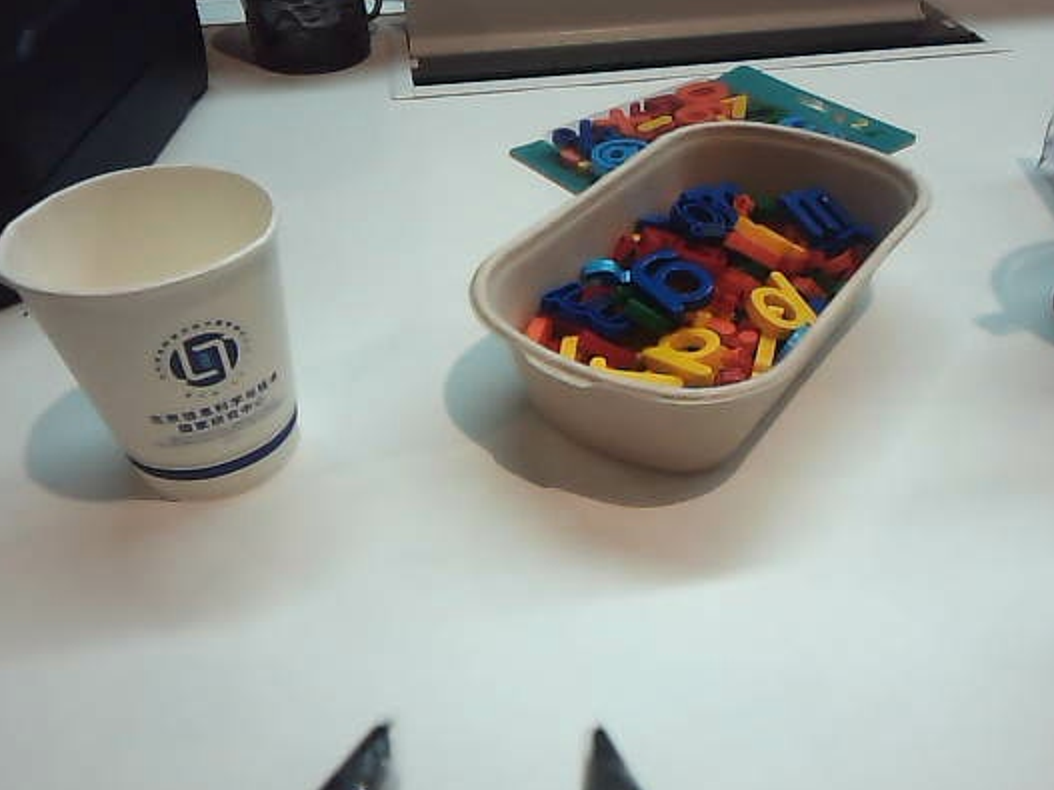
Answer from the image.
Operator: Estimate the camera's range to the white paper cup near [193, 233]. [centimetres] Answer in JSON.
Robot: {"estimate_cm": 28.9}
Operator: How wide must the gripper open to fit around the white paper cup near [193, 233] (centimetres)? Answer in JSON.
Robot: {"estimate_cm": 6.7}
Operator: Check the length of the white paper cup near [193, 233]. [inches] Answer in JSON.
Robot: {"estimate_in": 4.0}
